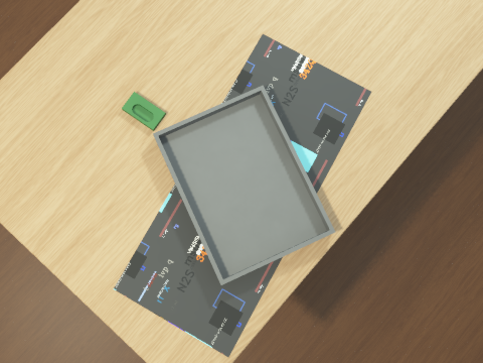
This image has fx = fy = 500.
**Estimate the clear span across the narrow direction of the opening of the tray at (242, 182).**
23.1 centimeters

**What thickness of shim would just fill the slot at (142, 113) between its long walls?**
2.2 centimeters

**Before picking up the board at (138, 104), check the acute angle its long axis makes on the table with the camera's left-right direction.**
34 degrees

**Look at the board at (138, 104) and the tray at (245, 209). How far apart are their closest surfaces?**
1.3 centimeters

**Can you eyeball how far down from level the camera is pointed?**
80 degrees

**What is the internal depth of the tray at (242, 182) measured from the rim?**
2.4 centimeters

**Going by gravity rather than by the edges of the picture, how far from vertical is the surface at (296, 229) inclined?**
90 degrees

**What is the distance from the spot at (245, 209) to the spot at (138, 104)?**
31.2 centimeters

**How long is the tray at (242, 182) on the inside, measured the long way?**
31.5 centimeters

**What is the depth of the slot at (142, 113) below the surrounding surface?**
0.8 centimeters

